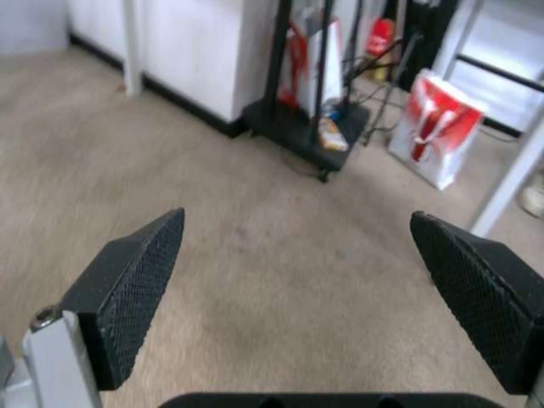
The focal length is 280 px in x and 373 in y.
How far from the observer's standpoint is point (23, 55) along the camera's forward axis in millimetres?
1097

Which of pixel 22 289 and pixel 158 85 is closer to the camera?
pixel 22 289

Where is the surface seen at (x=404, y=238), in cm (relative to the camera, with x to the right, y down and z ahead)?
(43.5, 8.0, 90.5)

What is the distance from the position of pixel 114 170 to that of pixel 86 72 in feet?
1.95

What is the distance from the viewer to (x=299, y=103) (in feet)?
3.81

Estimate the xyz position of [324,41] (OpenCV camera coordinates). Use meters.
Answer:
(0.174, -0.417, 0.917)

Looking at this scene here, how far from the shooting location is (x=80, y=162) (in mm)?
763

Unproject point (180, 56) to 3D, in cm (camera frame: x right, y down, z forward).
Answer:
(-35.1, -43.0, 104.2)

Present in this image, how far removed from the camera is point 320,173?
3.399 feet

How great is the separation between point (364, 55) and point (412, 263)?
69.93 inches

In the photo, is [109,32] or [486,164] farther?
[486,164]

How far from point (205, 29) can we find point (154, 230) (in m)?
1.00

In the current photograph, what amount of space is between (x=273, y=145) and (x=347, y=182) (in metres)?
0.31

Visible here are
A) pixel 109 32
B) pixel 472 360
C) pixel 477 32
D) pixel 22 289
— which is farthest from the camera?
pixel 477 32

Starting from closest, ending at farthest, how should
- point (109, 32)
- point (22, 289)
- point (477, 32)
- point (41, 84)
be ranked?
point (22, 289) → point (41, 84) → point (109, 32) → point (477, 32)

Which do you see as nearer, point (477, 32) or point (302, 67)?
point (302, 67)

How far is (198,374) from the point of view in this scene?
46.1 centimetres

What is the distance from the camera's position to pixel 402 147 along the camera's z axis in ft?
4.30

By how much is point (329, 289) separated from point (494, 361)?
2.029 ft

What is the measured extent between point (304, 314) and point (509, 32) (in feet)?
8.54

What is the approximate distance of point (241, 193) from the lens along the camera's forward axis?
33.37 inches

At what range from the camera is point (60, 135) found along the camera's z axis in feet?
2.70

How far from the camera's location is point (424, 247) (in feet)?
0.36
